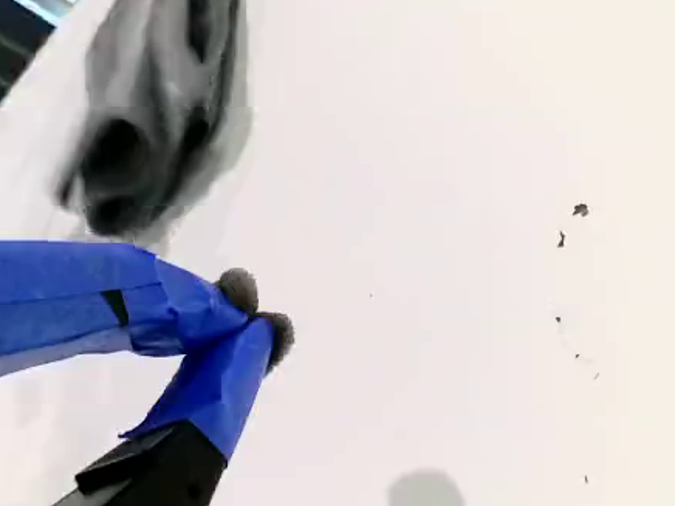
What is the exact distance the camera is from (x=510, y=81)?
0.717ft

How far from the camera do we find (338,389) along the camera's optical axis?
0.213 meters

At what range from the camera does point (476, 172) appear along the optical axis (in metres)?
0.211

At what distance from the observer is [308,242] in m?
0.245

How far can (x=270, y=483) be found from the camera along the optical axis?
21.7 cm

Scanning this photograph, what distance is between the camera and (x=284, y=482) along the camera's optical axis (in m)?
0.213

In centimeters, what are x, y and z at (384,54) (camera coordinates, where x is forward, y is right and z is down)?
(26.3, 1.8, -7.4)

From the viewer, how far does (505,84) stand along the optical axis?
21.9 cm

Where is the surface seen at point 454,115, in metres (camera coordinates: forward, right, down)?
(0.227, 0.038, -0.044)

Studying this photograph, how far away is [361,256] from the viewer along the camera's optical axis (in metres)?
0.227

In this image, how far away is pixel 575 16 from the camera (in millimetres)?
214
